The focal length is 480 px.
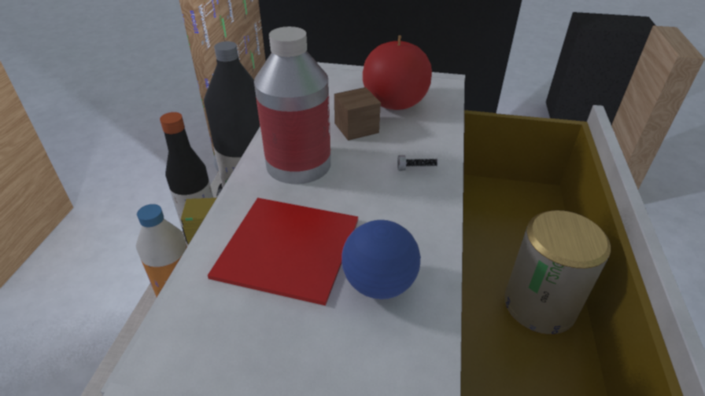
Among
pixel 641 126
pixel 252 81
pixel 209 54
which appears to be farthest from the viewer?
pixel 641 126

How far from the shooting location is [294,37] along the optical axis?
15.35 inches

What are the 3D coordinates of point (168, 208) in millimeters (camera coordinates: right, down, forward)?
(-790, 46, 2080)

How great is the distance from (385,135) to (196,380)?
31.3 centimetres

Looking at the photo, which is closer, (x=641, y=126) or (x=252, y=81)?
(x=252, y=81)

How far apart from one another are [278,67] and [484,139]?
13.77 inches

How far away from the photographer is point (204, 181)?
28.74 inches

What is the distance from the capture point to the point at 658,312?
389mm

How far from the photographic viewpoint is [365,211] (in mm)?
429

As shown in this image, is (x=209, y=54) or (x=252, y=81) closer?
(x=252, y=81)

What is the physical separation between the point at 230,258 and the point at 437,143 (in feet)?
0.818

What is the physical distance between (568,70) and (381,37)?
5.512ft

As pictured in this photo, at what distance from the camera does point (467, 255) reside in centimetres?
57.6

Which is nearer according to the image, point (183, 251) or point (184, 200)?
point (183, 251)

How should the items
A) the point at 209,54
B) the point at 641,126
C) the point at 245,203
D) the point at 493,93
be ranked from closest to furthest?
the point at 245,203, the point at 493,93, the point at 209,54, the point at 641,126

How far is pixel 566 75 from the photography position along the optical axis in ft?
7.991

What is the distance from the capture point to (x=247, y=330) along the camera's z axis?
0.336m

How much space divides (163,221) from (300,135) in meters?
0.293

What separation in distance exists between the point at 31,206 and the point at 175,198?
1.469m

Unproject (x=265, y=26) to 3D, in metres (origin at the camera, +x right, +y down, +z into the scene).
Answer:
(-0.204, -0.403, 1.132)

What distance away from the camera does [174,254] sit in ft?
2.072

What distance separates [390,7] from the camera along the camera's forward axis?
105.7 centimetres

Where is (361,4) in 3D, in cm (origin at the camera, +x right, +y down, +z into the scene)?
(2.0, -42.6, 106.3)
